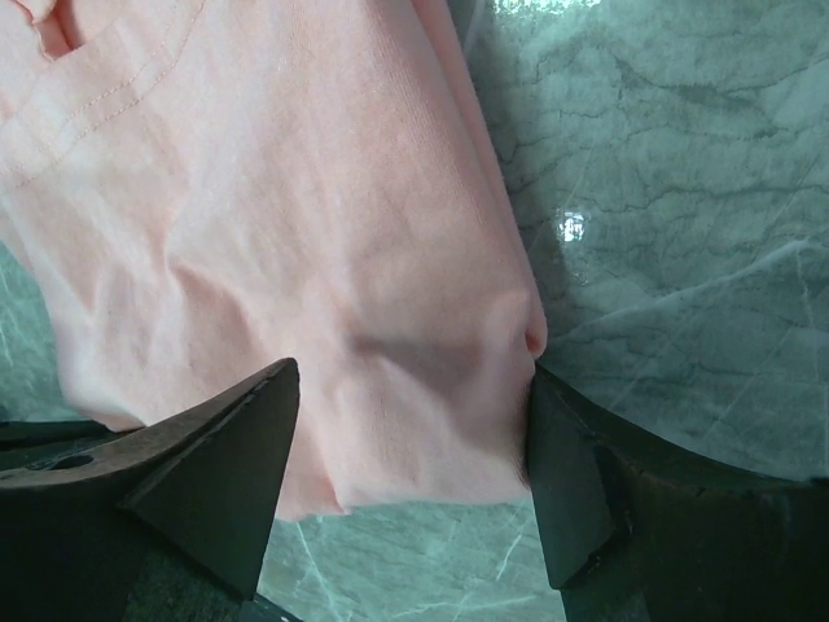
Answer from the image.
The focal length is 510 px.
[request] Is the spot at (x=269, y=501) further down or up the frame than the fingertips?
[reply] down
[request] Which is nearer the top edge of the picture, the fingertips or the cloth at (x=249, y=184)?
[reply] the cloth at (x=249, y=184)
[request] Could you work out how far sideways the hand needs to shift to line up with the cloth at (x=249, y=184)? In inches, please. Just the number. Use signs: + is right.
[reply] -2
